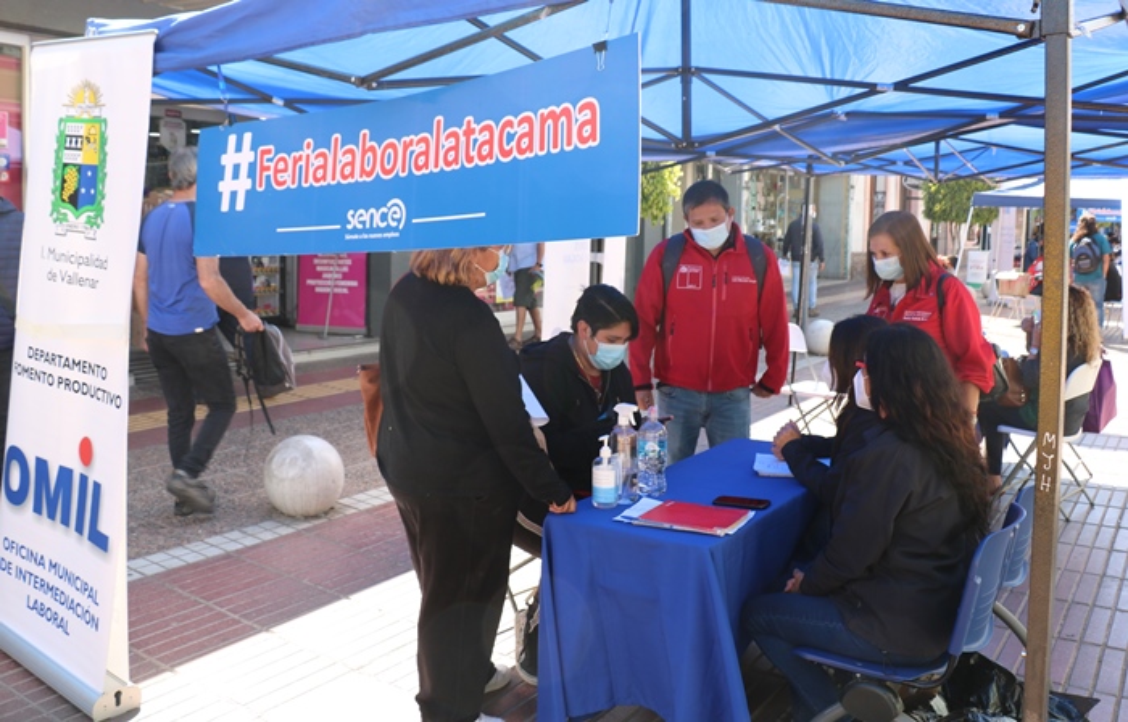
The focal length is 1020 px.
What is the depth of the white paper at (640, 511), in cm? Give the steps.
Opposite edges: (614, 520), (661, 502)
Actual size ≈ 16.8 cm
Size in pixels = √((661 − 614)² + (520 − 502)²) = 50 px
Distance from the camera = focal length × actual size / size in pixels = 1020 × 16.8 / 50 = 342.7 cm
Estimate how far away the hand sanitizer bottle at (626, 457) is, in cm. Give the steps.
Opposite edges: (623, 403), (625, 504)
Actual size ≈ 35.9 cm
Size in pixels = √((625 − 623)² + (504 − 403)²) = 101 px
Distance from the camera = focal length × actual size / size in pixels = 1020 × 35.9 / 101 = 362.6 cm
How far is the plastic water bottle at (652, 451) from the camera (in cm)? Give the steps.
Opposite edges: (652, 406), (652, 496)
Actual size ≈ 32.7 cm
Size in pixels = 496 − 406 = 90 px
Distance from the camera = focal length × actual size / size in pixels = 1020 × 32.7 / 90 = 370.6 cm
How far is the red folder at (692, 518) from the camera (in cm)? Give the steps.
Opposite edges: (643, 513), (742, 525)
Actual size ≈ 31.9 cm
Size in pixels = √((742 − 643)² + (525 − 513)²) = 100 px
Distance from the camera = focal length × actual size / size in pixels = 1020 × 31.9 / 100 = 325.4 cm
